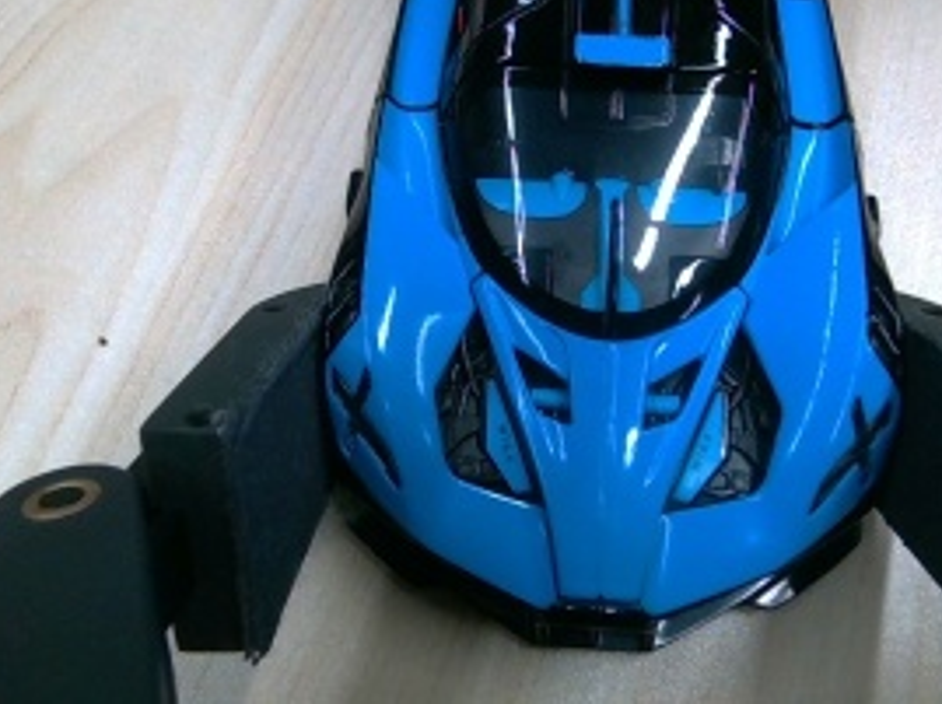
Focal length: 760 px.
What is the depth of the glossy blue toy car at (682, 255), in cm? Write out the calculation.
Real span ≈ 5.8 cm
Edges: (341, 255), (880, 255)
Span in pixels = 880 − 341 = 539 px
Distance = focal length × real span / span in pixels = 760 × 5.8 / 539 = 8.2 cm
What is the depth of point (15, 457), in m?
0.103
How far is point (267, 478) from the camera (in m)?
0.068
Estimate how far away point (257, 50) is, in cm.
13.5
